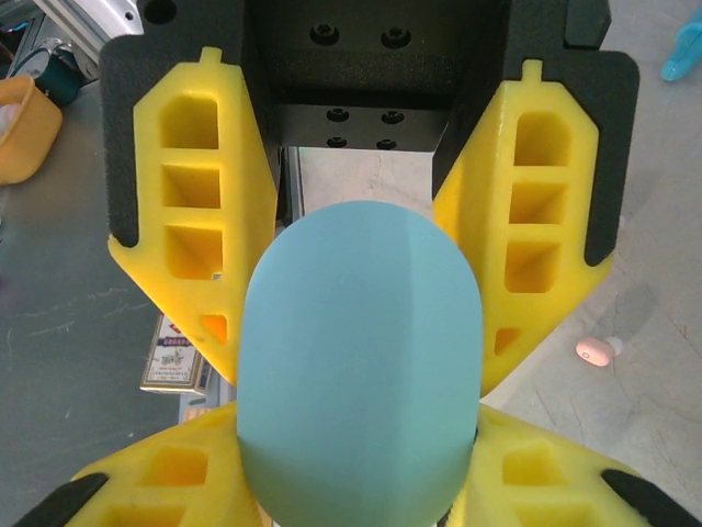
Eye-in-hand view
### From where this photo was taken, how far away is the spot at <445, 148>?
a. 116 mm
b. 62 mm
a

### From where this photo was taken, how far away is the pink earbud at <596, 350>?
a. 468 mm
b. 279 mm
b

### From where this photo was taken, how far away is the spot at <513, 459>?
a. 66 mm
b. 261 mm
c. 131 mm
a

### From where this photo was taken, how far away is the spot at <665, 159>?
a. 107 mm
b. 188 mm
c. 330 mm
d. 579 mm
c

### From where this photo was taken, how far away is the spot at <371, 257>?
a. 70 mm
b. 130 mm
a

